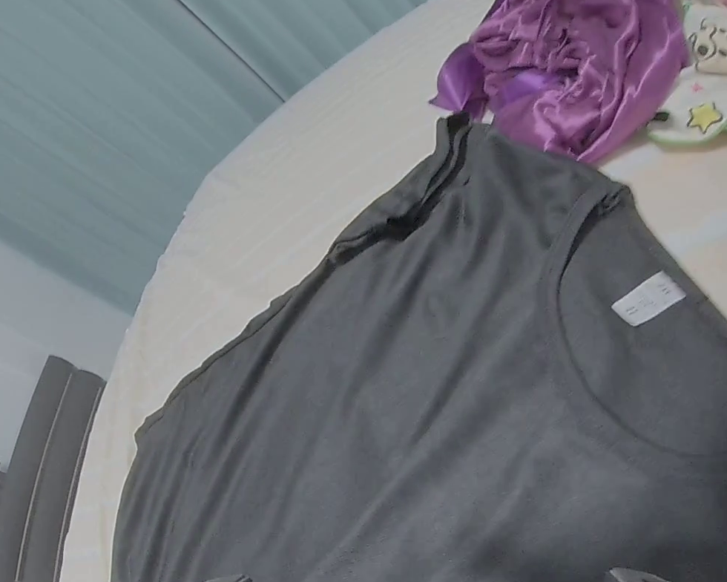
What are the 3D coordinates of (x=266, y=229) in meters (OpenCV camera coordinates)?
(-0.138, -0.090, 0.562)

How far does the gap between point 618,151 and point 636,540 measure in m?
0.242

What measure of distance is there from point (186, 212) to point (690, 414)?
1380 mm

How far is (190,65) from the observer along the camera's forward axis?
4.628 ft

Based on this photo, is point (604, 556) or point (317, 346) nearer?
point (604, 556)

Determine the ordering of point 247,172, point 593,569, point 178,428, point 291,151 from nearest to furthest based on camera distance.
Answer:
1. point 593,569
2. point 178,428
3. point 291,151
4. point 247,172

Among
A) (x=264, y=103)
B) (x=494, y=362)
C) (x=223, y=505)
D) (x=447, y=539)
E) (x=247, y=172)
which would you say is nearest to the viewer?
(x=447, y=539)

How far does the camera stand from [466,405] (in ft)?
0.627

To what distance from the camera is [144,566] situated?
298mm

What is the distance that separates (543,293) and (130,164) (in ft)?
6.481

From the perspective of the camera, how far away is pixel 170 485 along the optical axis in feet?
1.127

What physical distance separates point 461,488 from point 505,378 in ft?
0.201

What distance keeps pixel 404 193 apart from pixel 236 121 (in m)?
1.519

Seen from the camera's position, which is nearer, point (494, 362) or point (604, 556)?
point (604, 556)

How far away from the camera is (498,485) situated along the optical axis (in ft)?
0.501

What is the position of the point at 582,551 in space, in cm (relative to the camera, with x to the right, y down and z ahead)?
(8.6, 9.9, 11.2)

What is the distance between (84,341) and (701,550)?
2.612 metres

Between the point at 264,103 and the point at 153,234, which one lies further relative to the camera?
the point at 153,234

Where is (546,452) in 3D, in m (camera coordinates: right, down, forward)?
(0.082, 0.070, 0.149)

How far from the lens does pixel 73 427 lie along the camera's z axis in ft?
5.643

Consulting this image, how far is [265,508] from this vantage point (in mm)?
243

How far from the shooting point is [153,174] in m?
1.725

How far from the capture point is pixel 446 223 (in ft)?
0.930
